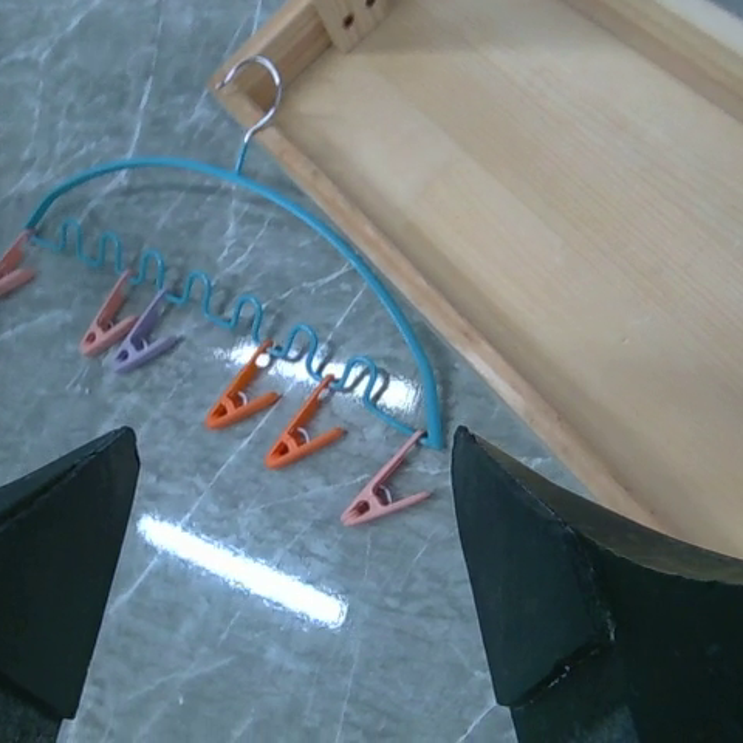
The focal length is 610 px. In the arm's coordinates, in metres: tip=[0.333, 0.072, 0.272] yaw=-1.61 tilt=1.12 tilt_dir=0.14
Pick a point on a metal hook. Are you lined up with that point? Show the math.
Metal hook: at (260, 61)
Where the gripper would land if lowered vertically: (450, 479)
Offset right in the picture: about -0.118 m
Offset up in the picture: about 0.303 m
Picture right, in the arm's axes = (cos(yaw), sin(yaw)) = (cos(-1.61), sin(-1.61)) = (-0.039, -0.999)
Picture up, in the arm's axes = (-sin(yaw), cos(yaw)) = (0.999, -0.039)
Move = offset right * picture right + offset up * picture up = -0.118 * (-0.039, -0.999) + 0.303 * (0.999, -0.039) = (0.307, 0.106) m
Target = tip + move = (0.333, 0.072) + (0.307, 0.106) = (0.640, 0.178) m
Distance to move = sqrt(0.307^2 + 0.106^2) = 0.325 m
Lined up (within 0.02 m)? 0.325 >= 0.02, so no
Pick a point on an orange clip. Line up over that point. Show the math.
Orange clip: at (294, 441)
Where the gripper would land if lowered vertically: (450, 479)
Offset right in the picture: about -0.102 m
Offset up in the picture: about 0.026 m
Picture right, in the arm's axes = (cos(yaw), sin(yaw)) = (cos(-1.61), sin(-1.61)) = (-0.039, -0.999)
Picture up, in the arm's axes = (-sin(yaw), cos(yaw)) = (0.999, -0.039)
Move = offset right * picture right + offset up * picture up = -0.102 * (-0.039, -0.999) + 0.026 * (0.999, -0.039) = (0.030, 0.101) m
Target = tip + move = (0.333, 0.072) + (0.030, 0.101) = (0.363, 0.173) m
Distance to move = sqrt(0.030^2 + 0.101^2) = 0.105 m
Lined up to begin with (within 0.02 m)? 0.105 >= 0.02, so no
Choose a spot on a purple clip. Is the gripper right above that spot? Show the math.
Purple clip: at (136, 349)
Where the gripper would land if lowered vertically: (450, 479)
Offset right in the picture: about -0.240 m
Offset up in the picture: about 0.104 m
Picture right, in the arm's axes = (cos(yaw), sin(yaw)) = (cos(-1.61), sin(-1.61)) = (-0.039, -0.999)
Picture up, in the arm's axes = (-sin(yaw), cos(yaw)) = (0.999, -0.039)
Move = offset right * picture right + offset up * picture up = -0.240 * (-0.039, -0.999) + 0.104 * (0.999, -0.039) = (0.113, 0.236) m
Target = tip + move = (0.333, 0.072) + (0.113, 0.236) = (0.446, 0.308) m
Distance to move = sqrt(0.113^2 + 0.236^2) = 0.262 m
Lined up (within 0.02 m)? 0.262 >= 0.02, so no
